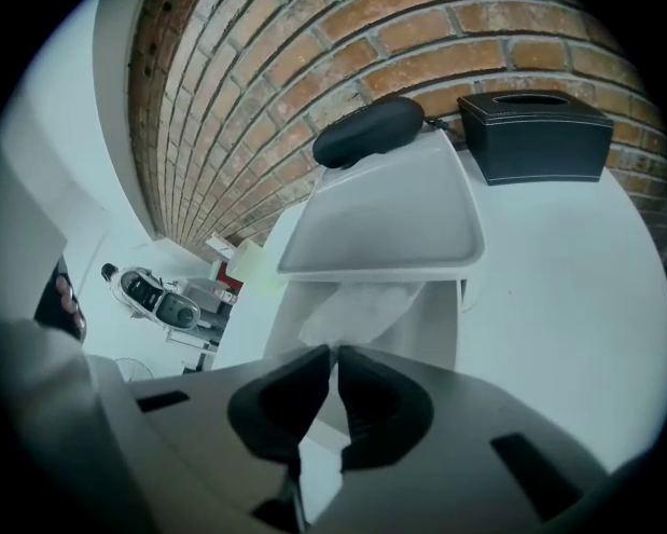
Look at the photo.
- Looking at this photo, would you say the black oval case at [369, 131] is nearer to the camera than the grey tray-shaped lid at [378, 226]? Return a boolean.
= false
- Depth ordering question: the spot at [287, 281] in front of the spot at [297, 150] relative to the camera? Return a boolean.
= true
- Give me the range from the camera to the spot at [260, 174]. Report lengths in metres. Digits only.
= 0.414
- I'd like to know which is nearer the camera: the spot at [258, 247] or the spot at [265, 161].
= spot at [258, 247]
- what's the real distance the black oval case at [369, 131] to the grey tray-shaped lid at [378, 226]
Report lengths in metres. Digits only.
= 0.127
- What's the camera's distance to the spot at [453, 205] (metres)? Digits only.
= 0.098
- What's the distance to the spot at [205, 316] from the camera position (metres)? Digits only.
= 1.529
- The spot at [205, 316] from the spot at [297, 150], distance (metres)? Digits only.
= 2.006
